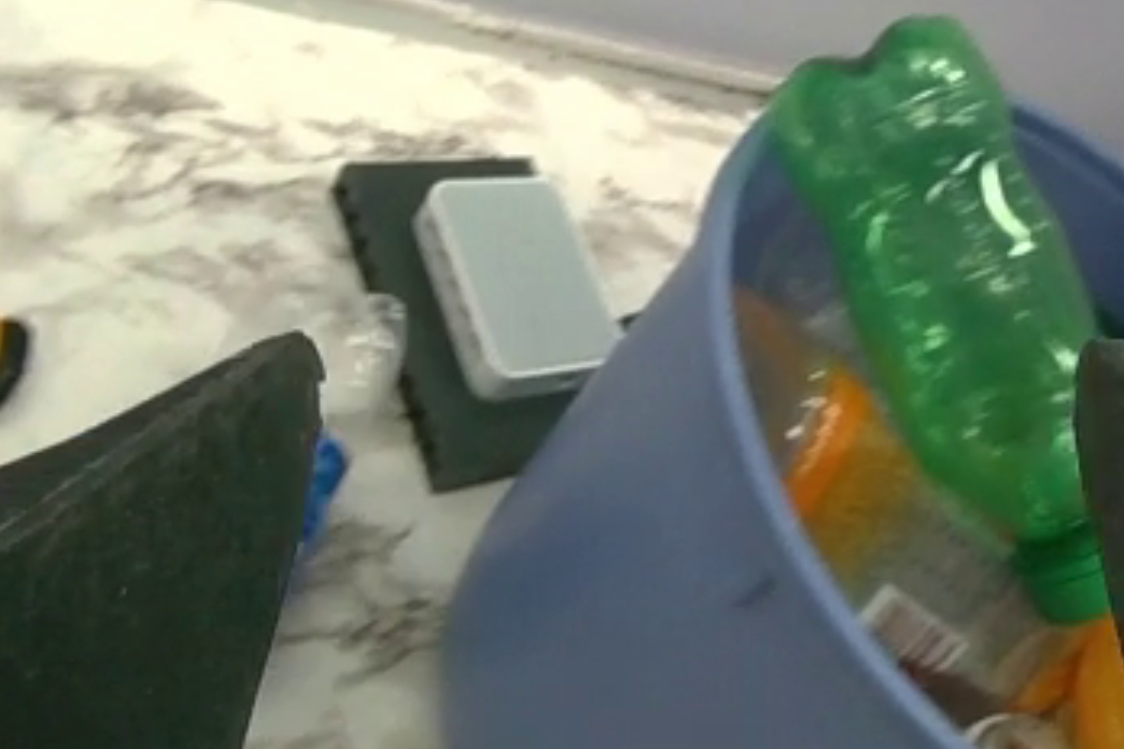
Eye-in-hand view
[request] Does the green bottle measure less than 10 cm in width? Return a boolean.
[reply] true
[request] Should the green bottle be slid right or left to be centred horizontally, assuming the camera doesn't move?
[reply] left
